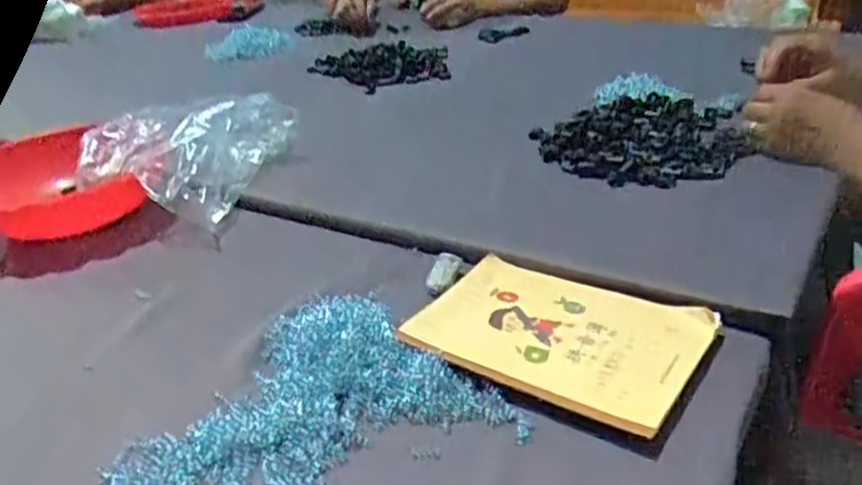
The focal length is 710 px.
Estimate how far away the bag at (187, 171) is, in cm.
85.6
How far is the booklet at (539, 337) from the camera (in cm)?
54.7
